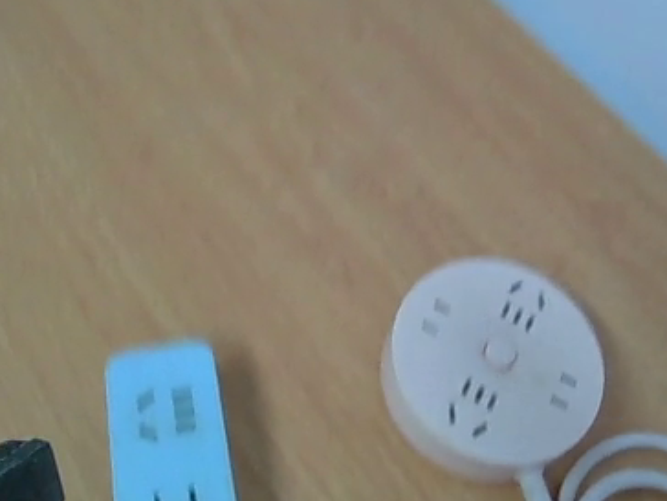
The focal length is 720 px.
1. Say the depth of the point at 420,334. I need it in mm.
It's 329mm away.
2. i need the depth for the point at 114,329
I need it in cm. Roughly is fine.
I'd say 34cm.
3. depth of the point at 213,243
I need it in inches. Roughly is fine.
About 15in from the camera.
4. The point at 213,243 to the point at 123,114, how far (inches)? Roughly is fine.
It comes to 4in.
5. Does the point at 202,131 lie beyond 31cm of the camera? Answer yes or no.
yes
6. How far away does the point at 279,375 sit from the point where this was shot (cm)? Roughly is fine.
Looks like 34cm.
